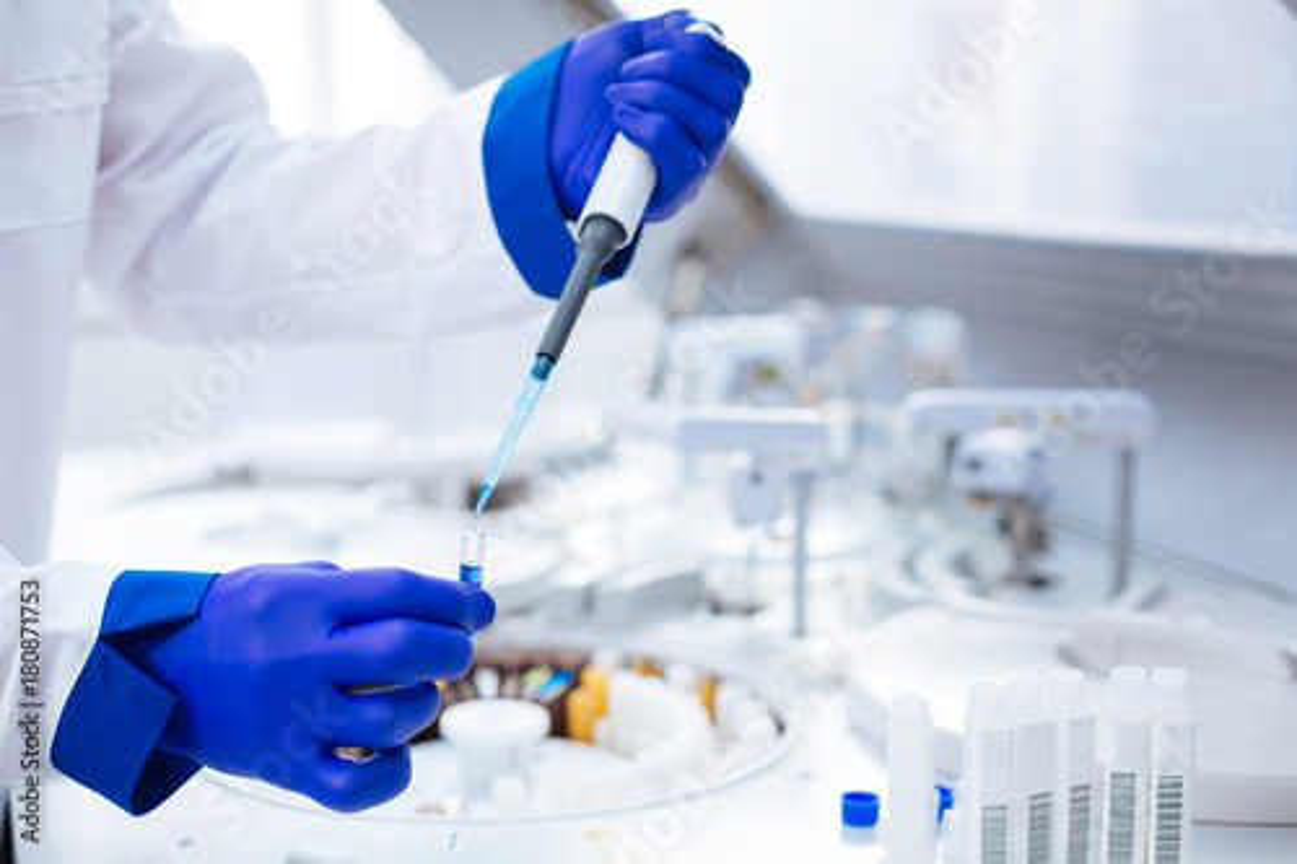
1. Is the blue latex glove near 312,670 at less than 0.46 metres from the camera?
no
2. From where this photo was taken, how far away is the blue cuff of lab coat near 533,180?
Somewhere near 1.26 metres.
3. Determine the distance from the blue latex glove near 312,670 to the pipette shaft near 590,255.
That's roughly 0.28 metres.
